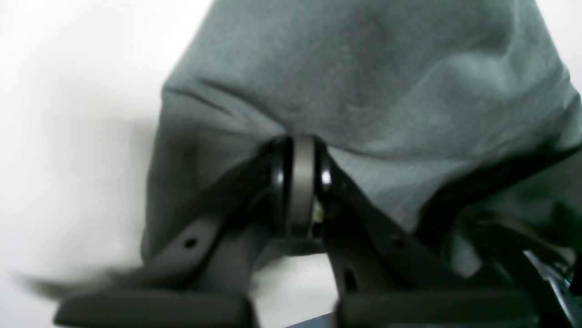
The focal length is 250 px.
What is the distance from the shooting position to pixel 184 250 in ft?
0.200

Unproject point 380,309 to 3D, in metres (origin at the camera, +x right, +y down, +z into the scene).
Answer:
(0.014, 0.023, 0.040)

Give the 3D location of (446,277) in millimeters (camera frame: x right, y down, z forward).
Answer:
(33, 24, 54)

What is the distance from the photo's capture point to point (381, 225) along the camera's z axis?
7.1 centimetres

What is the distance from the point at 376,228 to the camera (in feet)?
0.226

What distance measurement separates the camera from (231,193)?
82 millimetres

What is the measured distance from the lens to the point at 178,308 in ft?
0.128

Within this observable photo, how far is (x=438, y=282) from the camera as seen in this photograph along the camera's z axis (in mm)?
53

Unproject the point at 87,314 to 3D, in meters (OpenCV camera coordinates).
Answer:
(-0.033, 0.024, 0.039)

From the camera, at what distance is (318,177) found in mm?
95

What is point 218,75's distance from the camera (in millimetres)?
95

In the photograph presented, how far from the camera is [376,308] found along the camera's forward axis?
40mm
